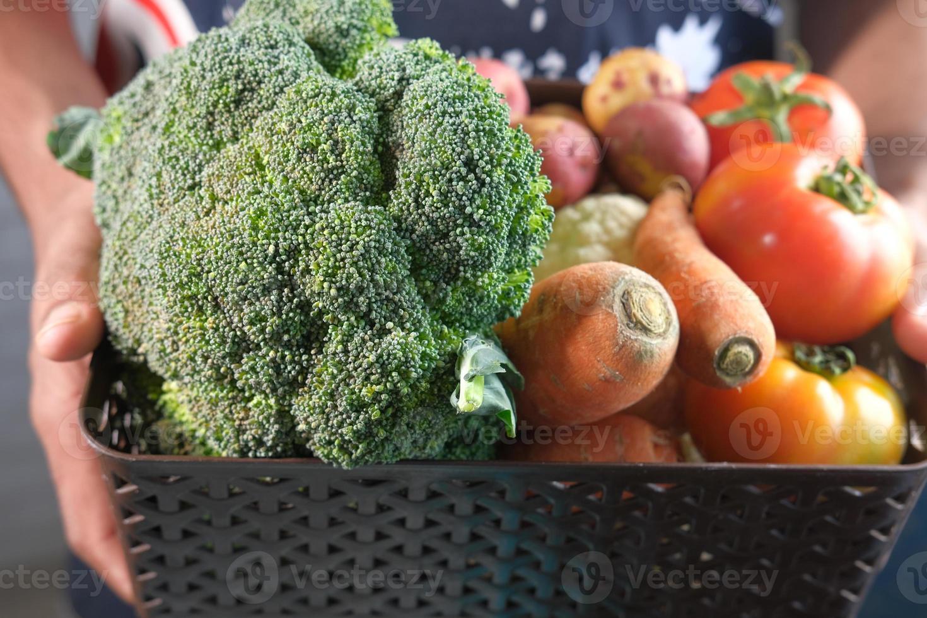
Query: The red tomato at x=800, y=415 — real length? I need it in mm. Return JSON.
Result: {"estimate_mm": 72}
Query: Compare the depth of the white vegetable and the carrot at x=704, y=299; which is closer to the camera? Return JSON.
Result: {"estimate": "carrot"}
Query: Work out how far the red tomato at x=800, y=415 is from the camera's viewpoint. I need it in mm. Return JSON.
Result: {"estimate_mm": 291}
